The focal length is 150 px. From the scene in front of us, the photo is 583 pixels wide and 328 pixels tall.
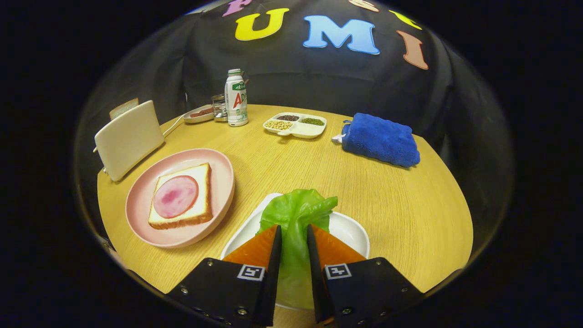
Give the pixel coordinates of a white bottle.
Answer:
(236,97)

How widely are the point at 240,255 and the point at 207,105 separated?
0.741 metres

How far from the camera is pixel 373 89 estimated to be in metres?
0.502

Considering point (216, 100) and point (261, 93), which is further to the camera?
point (261, 93)

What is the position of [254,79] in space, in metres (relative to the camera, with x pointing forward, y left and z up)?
(0.605, 0.207, 0.527)

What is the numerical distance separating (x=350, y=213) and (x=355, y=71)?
0.651 meters

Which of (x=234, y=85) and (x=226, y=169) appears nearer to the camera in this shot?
(x=226, y=169)

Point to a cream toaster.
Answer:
[129,138]

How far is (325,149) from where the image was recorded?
0.326 metres

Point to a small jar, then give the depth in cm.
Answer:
(219, 108), 42.6 cm

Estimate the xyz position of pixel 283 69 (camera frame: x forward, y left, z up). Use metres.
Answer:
(0.547, 0.058, 0.538)

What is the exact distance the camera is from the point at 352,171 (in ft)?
0.861

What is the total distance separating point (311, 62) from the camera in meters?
0.493

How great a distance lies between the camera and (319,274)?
67 mm

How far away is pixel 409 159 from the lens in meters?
0.256

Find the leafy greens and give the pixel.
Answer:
(296, 212)

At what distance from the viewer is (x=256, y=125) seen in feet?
1.397

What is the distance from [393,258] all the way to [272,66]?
84.6 centimetres

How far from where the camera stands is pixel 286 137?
37.0 cm

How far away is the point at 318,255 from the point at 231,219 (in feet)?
0.447

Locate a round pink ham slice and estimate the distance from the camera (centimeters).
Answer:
[176, 196], 16.7 centimeters

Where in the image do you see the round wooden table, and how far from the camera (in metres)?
(387, 200), 0.203 metres

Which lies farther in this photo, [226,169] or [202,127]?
[202,127]
